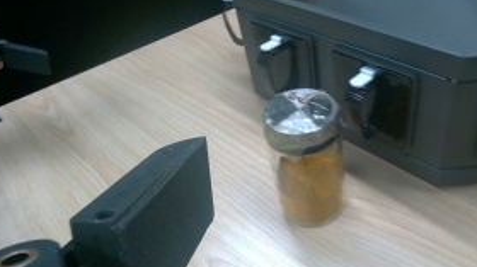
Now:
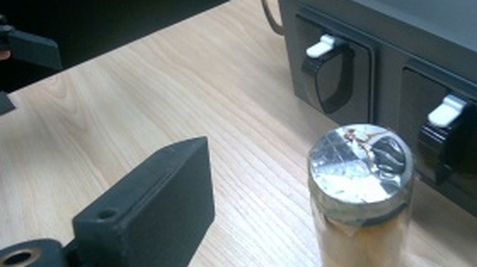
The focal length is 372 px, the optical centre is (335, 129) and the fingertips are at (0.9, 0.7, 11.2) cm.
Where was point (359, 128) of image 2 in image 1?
[299, 91]
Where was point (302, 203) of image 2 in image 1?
[264, 171]
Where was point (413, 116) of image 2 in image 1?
[342, 86]
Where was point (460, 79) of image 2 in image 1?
[371, 53]
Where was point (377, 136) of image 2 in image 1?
[312, 95]
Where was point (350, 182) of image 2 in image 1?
[292, 122]
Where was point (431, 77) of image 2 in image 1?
[352, 55]
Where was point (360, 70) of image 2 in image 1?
[302, 58]
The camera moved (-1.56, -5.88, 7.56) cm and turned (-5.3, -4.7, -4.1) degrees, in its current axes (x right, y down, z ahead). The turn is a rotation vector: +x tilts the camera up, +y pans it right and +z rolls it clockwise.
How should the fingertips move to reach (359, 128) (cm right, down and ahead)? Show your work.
Same point in image 1: (299, 91)
Lens distortion: small
Without the rotation = (299, 91) rotated by (5.3, 4.7, 4.1) degrees = (333, 55)
Parallax in y = 55 - 128 = -73 px
Pixels from centre = 55 - 129 = -74 px
Depth = (focal length × move down - pixels from centre × move ahead) / parallax = (372 × (-5.88) - (-74) × 7.56) / (-73) = (-2187.36 - (-559.44)) / (-73) = -1627.92 / (-73) = 22.3 cm
Right of the camera = (x - centre x) × depth / focal length = (359 - 335) × 22.3 / 372 = 1.4 cm
Down from the camera = (y - centre y) × depth / focal length = (128 - 129) × 22.3 / 372 = -0.1 cm
From the fingertips = (right, down, depth) - fingertips = (1.4, -0.1, 22.3) - (0.9, 0.7, 11.2) = (0.5, -0.8, 11.1) cm
Is that point where the fingertips would close? no
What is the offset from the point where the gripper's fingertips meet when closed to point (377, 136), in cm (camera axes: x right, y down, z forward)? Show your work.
Same point in image 1: (312, 95)
Lens distortion: small
Without the rotation = (312, 95) rotated by (5.3, 4.7, 4.1) degrees = (346, 60)
Parallax in y = 60 - 136 = -76 px
Pixels from centre = 60 - 129 = -69 px
Depth = (focal length × move down - pixels from centre × move ahead) / parallax = (372 × (-5.88) - (-69) × 7.56) / (-76) = (-2187.36 - (-521.64)) / (-76) = -1665.72 / (-76) = 21.9 cm
Right of the camera = (x - centre x) × depth / focal length = (377 - 335) × 21.9 / 372 = 2.5 cm
Down from the camera = (y - centre y) × depth / focal length = (136 - 129) × 21.9 / 372 = 0.4 cm
From the fingertips = (right, down, depth) - fingertips = (2.5, 0.4, 21.9) - (0.9, 0.7, 11.2) = (1.6, -0.3, 10.7) cm
Is that point where the fingertips would close? no
